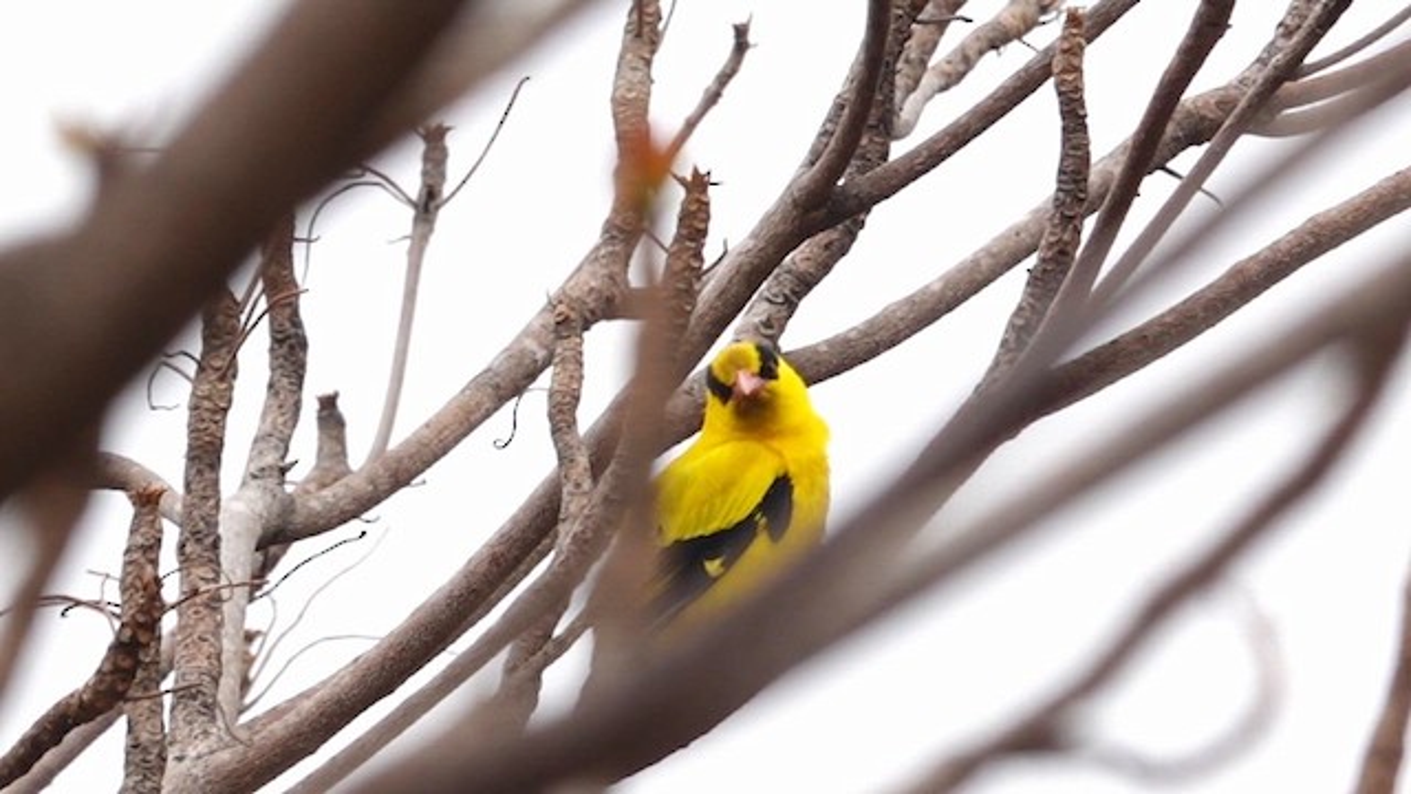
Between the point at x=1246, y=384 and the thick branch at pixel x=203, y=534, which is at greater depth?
The thick branch at pixel x=203, y=534.
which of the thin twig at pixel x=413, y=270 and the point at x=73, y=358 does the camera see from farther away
The thin twig at pixel x=413, y=270.
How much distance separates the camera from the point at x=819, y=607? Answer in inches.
35.4 inches.
